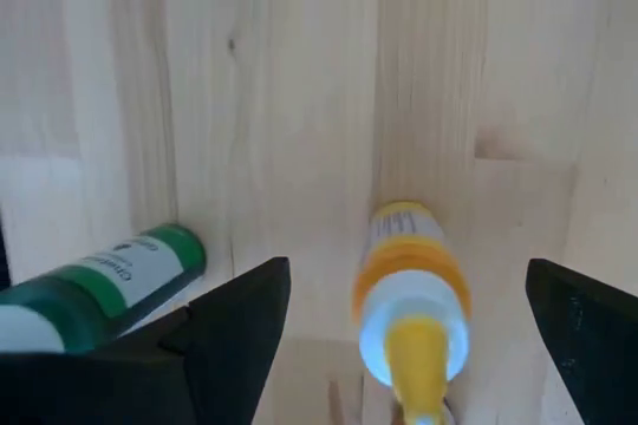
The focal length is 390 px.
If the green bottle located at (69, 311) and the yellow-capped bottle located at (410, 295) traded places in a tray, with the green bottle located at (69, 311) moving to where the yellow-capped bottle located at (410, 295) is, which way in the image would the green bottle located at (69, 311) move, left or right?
right
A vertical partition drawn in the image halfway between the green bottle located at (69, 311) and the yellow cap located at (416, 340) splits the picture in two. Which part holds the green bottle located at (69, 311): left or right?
left
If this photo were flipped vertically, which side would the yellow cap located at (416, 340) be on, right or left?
right
